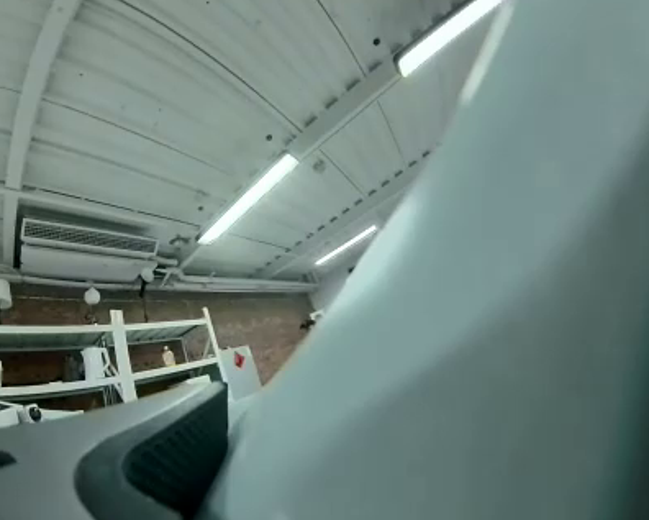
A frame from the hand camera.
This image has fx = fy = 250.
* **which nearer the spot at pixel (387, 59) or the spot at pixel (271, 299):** the spot at pixel (387, 59)
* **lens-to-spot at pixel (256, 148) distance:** 2.04 metres
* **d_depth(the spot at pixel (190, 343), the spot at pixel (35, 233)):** 1.64 metres
